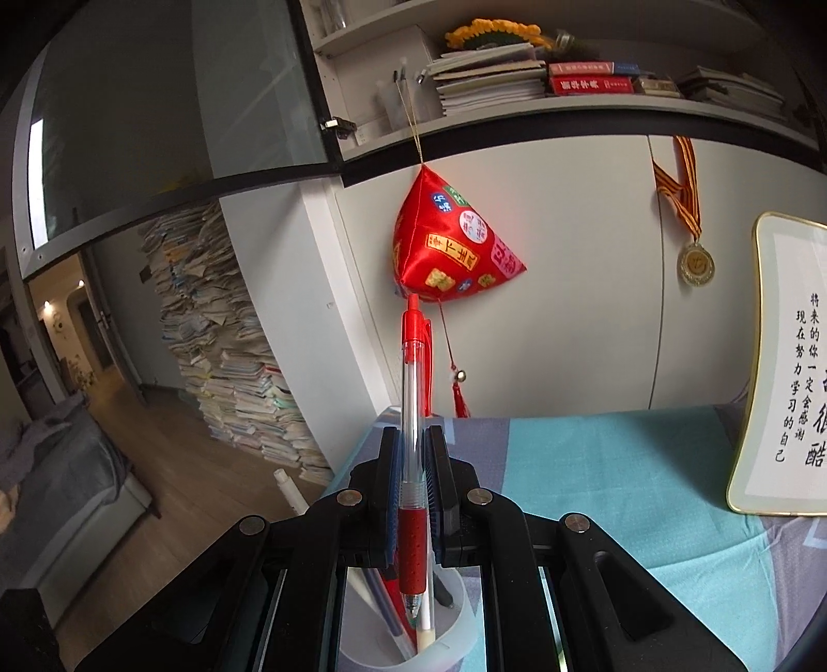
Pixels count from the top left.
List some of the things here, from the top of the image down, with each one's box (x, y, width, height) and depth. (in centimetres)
- translucent plastic pen holder: [377, 81, 57, 50]; 41.5 cm
- red hanging sachet: [392, 89, 134, 329]; 35.5 cm
- white paper stack: [140, 203, 193, 281]; 92.4 cm

